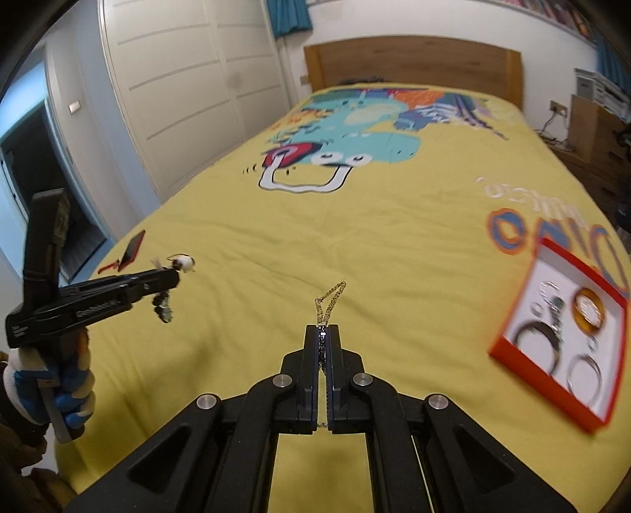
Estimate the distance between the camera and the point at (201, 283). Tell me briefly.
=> 36.2 cm from the camera.
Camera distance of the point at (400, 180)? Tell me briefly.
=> Looks like 44.3 cm.
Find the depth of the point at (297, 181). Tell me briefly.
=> Approximately 52.3 cm.
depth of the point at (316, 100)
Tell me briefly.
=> About 124.0 cm.
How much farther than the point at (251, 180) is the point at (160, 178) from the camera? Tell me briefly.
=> 35.7 cm.
